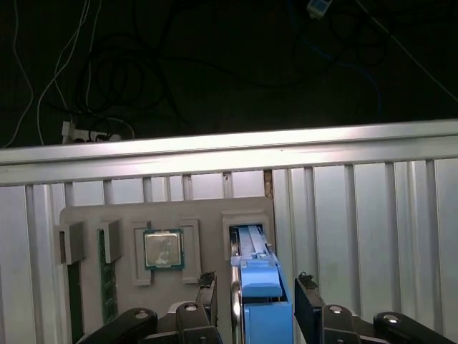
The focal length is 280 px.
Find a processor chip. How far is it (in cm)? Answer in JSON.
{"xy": [162, 244], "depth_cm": 25.7}
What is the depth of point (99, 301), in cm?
26.9
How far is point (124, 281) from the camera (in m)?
0.270
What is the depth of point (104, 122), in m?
1.121
